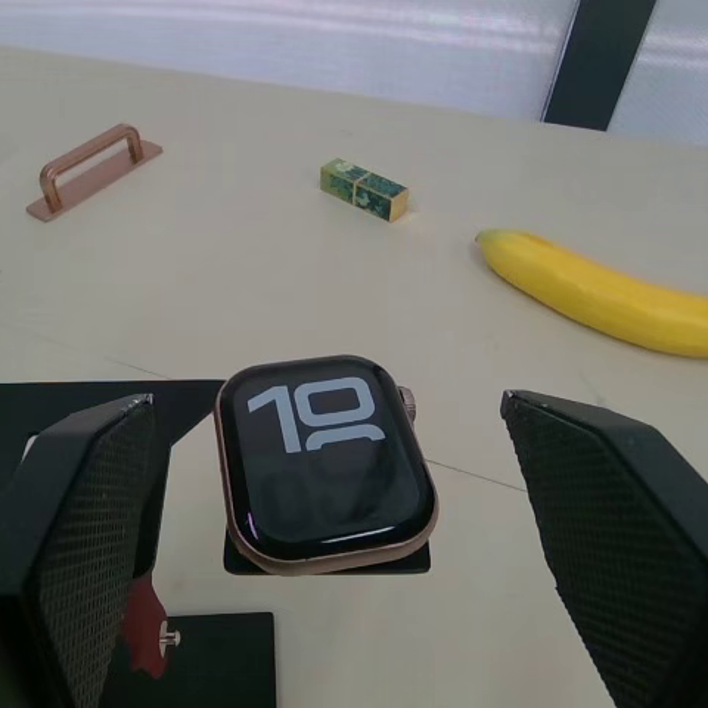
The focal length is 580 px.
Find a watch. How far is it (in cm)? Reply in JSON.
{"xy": [323, 468], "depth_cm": 9.8}
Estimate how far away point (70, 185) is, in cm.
48.7
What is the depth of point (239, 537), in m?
0.09
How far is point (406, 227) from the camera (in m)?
0.44
